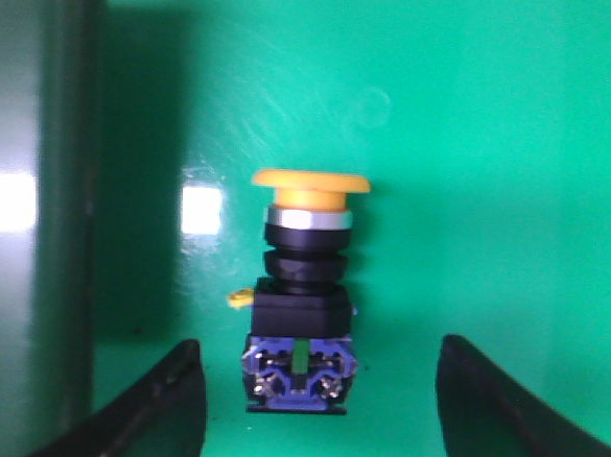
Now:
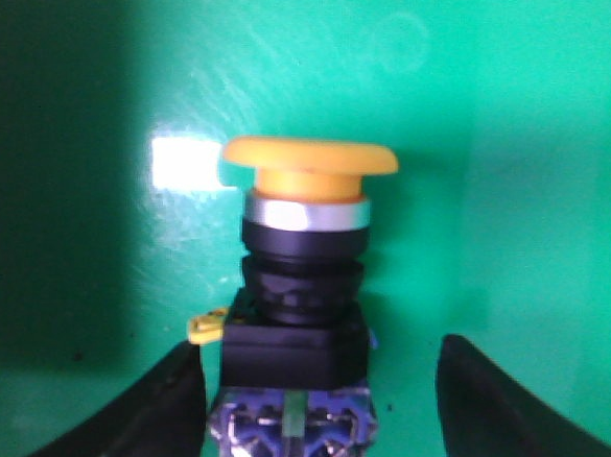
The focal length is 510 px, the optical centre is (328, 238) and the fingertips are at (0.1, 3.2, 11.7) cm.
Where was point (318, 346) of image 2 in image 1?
[317, 307]
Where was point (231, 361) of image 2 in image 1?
[258, 318]
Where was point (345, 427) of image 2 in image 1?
[335, 365]
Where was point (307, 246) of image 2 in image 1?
[311, 240]
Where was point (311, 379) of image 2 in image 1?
[312, 330]
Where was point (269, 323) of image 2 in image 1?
[284, 293]
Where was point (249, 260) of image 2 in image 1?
[269, 253]
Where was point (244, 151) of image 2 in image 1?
[269, 177]
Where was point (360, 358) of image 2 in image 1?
[346, 320]
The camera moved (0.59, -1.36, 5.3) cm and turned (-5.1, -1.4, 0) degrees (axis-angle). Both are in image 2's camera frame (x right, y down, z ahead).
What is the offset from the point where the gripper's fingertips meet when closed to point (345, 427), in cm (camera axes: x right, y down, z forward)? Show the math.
In image 1: (335, 365)
Lens distortion: small
Without the rotation = (335, 365) rotated by (5.1, 1.4, 0) degrees = (347, 318)
Disparity in y = 318 - 427 = -109 px
Pixels from centre = 318 - 238 = 80 px
Depth = (focal length · move down - pixels from centre · move ahead) / disparity = (510 · (-1.36) - 80 · 5.3) / (-109) = (-693.6 - 424) / (-109) = -1117.6 / (-109) = 10.3 cm
Right of the camera = (x - centre x) · depth / focal length = (345 - 328) · 10.3 / 510 = 0.3 cm
Down from the camera = (y - centre y) · depth / focal length = (427 - 238) · 10.3 / 510 = 3.8 cm
Offset = (right, down, depth) - fingertips = (0.3, 3.8, 10.3) - (0.1, 3.2, 11.7) = (0.2, 0.6, -1.4) cm
Between the fingers? yes
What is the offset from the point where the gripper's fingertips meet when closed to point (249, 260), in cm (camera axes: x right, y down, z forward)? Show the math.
In image 1: (269, 253)
Lens distortion: small
Without the rotation = (269, 253) rotated by (5.1, 1.4, 0) degrees = (282, 208)
Disparity in y = 208 - 260 = -52 px
Pixels from centre = 208 - 238 = -30 px
Depth = (focal length · move down - pixels from centre · move ahead) / disparity = (510 · (-1.36) - (-30) · 5.3) / (-52) = (-693.6 - (-159)) / (-52) = -534.6 / (-52) = 10.3 cm
Right of the camera = (x - centre x) · depth / focal length = (249 - 328) · 10.3 / 510 = -1.6 cm
Down from the camera = (y - centre y) · depth / focal length = (260 - 238) · 10.3 / 510 = 0.4 cm
Offset = (right, down, depth) - fingertips = (-1.6, 0.4, 10.3) - (0.1, 3.2, 11.7) = (-1.7, -2.8, -1.4) cm
Between the fingers? no
